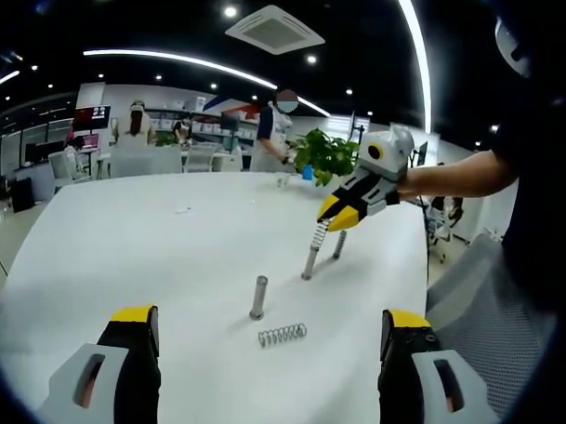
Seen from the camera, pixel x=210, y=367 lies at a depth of 13 centimeters.
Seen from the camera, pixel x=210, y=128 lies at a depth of 466 centimeters.
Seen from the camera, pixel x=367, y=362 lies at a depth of 16 centimeters.
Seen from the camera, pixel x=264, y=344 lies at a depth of 17 centimeters.
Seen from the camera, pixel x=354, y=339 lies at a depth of 19 centimeters.
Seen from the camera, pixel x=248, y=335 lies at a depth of 18 centimeters.
